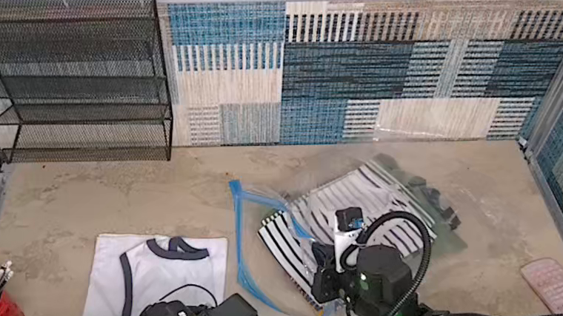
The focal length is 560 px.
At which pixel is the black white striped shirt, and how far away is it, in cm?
(382, 209), 107.7 cm
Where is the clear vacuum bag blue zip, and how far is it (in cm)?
(359, 238), 78.5 cm
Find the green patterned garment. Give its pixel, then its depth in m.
(444, 217), 1.089 m
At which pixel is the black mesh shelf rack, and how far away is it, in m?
(52, 76), 1.119 m
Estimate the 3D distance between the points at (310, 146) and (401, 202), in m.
0.287
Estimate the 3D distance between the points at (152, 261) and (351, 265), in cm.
38.0
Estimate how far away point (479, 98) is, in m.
1.187
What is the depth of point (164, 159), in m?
1.101
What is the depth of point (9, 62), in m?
1.093
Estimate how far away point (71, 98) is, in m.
1.156
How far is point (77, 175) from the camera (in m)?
1.195
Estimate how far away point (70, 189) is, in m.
1.177
